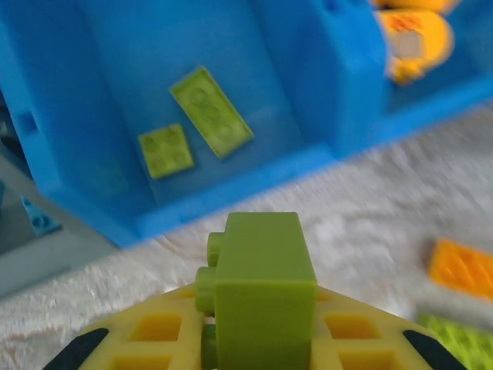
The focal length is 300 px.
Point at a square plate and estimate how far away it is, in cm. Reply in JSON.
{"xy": [164, 150], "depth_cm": 21.9}
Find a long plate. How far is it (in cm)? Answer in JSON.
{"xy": [210, 110], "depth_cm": 22.8}
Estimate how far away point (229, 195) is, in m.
0.183
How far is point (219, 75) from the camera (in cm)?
23.9
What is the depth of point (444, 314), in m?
0.233
